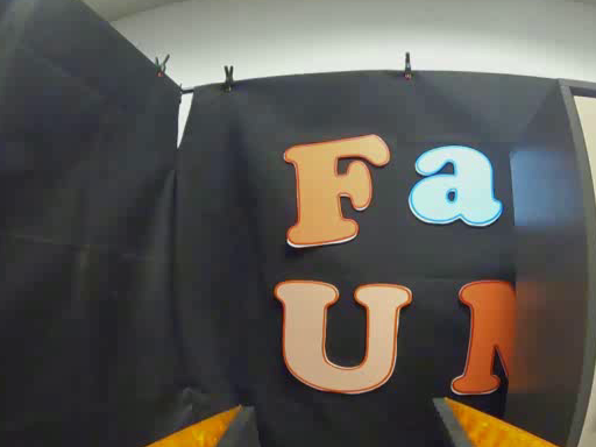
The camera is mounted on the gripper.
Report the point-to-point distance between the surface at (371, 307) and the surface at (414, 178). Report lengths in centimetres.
37.6 cm

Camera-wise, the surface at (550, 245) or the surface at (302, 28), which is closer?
The surface at (550, 245)

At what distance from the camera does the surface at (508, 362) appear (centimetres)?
68.1 cm

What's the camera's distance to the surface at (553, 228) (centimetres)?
40.2 cm

